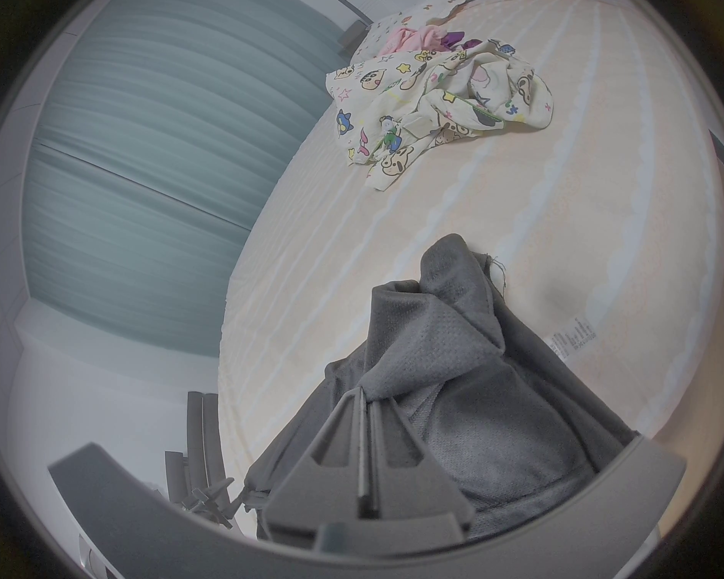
Query: Is pixel 213,193 less than 200 cm out from the lens? Yes or no?
Result: yes
Query: I want to know how far pixel 307,187 is from pixel 203,367. I need it in cm.
Result: ~240.2 cm
Query: how about pixel 225,392, is it farther than 100 cm from the camera
Yes or no?
Result: no
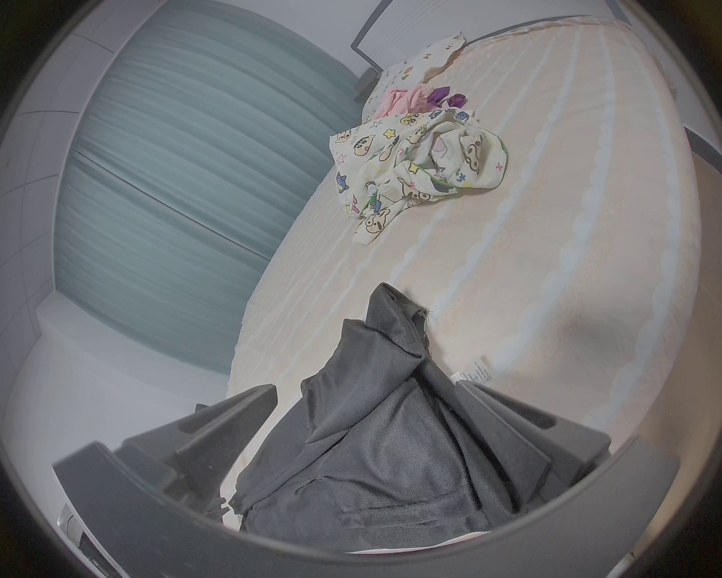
Query: Is pixel 423,404 less than 30 cm out from the lens? Yes or no?
Result: yes
Query: I want to know how far pixel 207,171 is from pixel 414,331. I need it in cm.
Result: ~178.0 cm
Query: how about pixel 182,308, is it farther than 250 cm from the camera
Yes or no?
Result: no
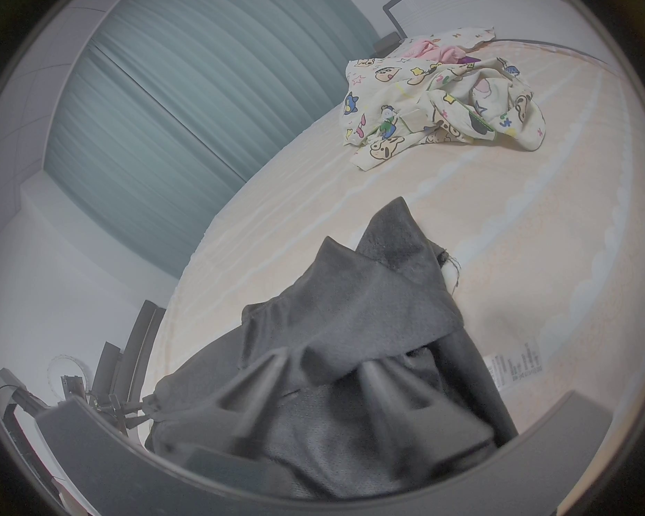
Query: Is pixel 191,347 less than 49 cm out from the lens? Yes or no?
Result: yes
Query: I want to know how far pixel 400,177 is from pixel 167,175. I need it in cm.
Result: ~195.4 cm
Query: how about pixel 400,177, is it farther than 10 cm from the camera
Yes or no?
Result: yes
